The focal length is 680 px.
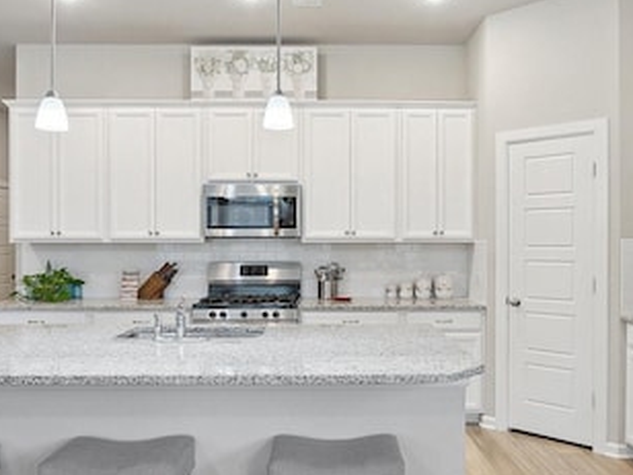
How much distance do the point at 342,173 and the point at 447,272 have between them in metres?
1.14

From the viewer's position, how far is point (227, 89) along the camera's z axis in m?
5.20

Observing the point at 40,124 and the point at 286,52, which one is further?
the point at 286,52

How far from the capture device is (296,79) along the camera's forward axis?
5207 mm

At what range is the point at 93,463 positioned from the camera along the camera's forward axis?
2.14m

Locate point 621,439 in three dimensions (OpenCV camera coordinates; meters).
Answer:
(1.86, 1.23, 4.02)

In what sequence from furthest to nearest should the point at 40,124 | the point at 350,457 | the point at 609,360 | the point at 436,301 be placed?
the point at 436,301, the point at 609,360, the point at 40,124, the point at 350,457

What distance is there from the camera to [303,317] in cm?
479

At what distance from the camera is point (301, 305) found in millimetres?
4897

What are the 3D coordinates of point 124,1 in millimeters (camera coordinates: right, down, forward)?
(-1250, -1545, 4526)

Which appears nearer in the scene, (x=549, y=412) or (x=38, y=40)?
(x=549, y=412)

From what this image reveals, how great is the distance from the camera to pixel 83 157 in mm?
5177

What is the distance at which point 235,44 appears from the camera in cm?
538

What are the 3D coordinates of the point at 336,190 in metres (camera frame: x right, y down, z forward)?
(0.15, -0.35, 5.08)

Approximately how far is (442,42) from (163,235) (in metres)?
2.63

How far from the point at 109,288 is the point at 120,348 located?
9.62ft

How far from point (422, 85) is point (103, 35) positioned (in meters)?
2.49

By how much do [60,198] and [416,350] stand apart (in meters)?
3.57

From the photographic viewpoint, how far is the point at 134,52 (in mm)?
5488

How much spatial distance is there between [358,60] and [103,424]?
3767 millimetres

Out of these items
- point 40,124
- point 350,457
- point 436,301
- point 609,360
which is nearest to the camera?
point 350,457

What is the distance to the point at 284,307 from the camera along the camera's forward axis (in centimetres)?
482

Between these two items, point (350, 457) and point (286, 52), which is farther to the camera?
point (286, 52)
